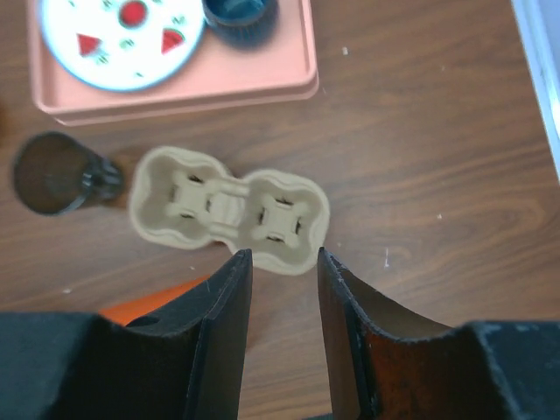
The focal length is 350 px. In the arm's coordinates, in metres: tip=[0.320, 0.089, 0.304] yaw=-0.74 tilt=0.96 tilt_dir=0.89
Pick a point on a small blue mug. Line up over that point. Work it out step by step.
Small blue mug: at (243, 22)
Spot straight below the gripper: (303, 248)
Gap right in the image: about -0.063 m
Gap up in the image: about 0.239 m
Image right, in the arm's axes = (cos(yaw), sin(yaw)) = (cos(-0.74), sin(-0.74)) = (0.738, -0.674)
Image up, in the arm's axes = (-sin(yaw), cos(yaw)) = (0.674, 0.738)
Move = gap right * image right + gap up * image up = -0.063 * (0.738, -0.674) + 0.239 * (0.674, 0.738) = (0.115, 0.219) m
New position = tip + move = (0.320, 0.089) + (0.115, 0.219) = (0.435, 0.308) m
Distance to move = sqrt(0.115^2 + 0.219^2) = 0.247 m
Lined up already (within 0.02 m)? 0.247 >= 0.02, so no
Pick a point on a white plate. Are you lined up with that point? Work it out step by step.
White plate: at (114, 56)
Spot straight below the gripper: (303, 248)
Gap right in the image: about -0.236 m
Gap up in the image: about 0.234 m
Image right, in the arm's axes = (cos(yaw), sin(yaw)) = (cos(-0.74), sin(-0.74)) = (0.738, -0.674)
Image up, in the arm's axes = (-sin(yaw), cos(yaw)) = (0.674, 0.738)
Move = gap right * image right + gap up * image up = -0.236 * (0.738, -0.674) + 0.234 * (0.674, 0.738) = (-0.016, 0.332) m
New position = tip + move = (0.320, 0.089) + (-0.016, 0.332) = (0.304, 0.421) m
Distance to move = sqrt((-0.016)^2 + 0.332^2) = 0.332 m
Lined up (within 0.02 m)? 0.332 >= 0.02, so no
